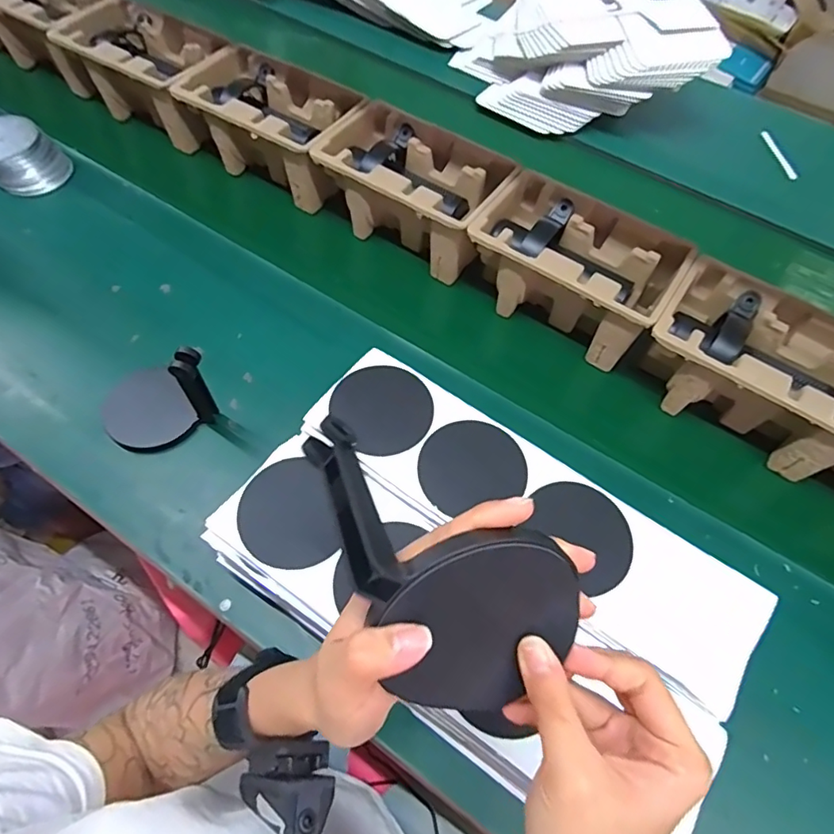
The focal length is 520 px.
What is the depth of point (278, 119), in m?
0.673
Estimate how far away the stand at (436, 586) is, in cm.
24.0
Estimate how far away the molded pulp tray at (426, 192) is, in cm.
68.2
